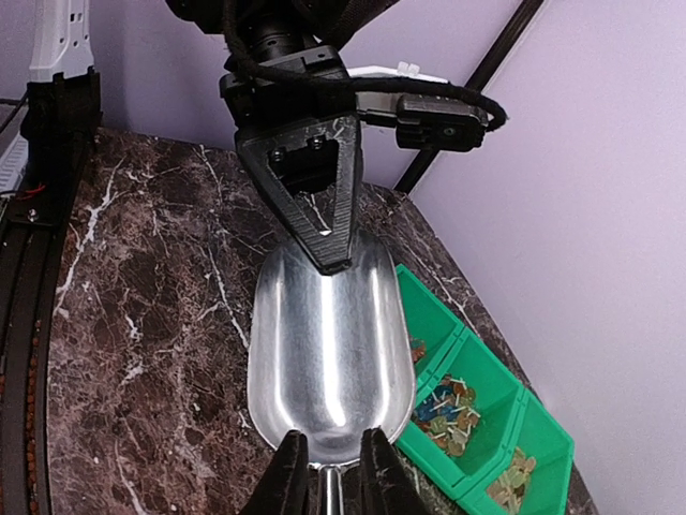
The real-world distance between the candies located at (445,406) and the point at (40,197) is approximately 55.5cm.
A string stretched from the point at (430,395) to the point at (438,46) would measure 68.3cm.
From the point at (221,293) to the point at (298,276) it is 26.5cm.
